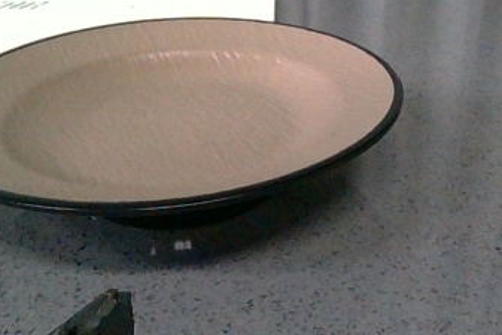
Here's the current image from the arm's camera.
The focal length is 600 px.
- Please estimate the fingertips' distance from the plate located at (158, 109). (in centimetres) Just the number.
= 25.5
